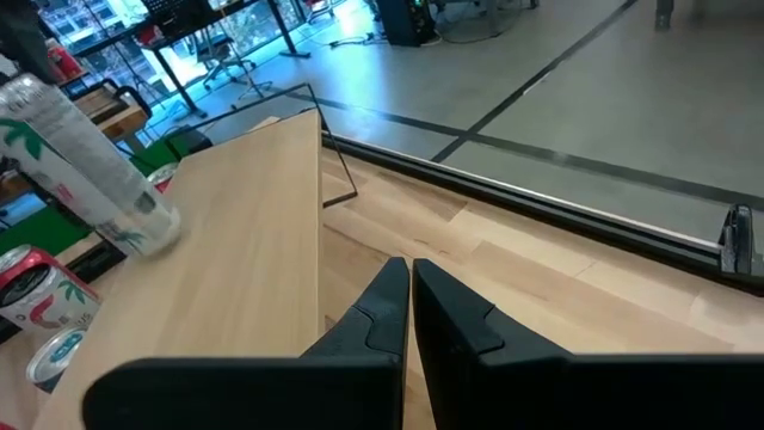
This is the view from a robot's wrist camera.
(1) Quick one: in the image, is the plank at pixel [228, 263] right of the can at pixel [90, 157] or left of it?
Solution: Right
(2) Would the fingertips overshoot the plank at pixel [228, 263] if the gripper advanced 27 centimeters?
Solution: Yes
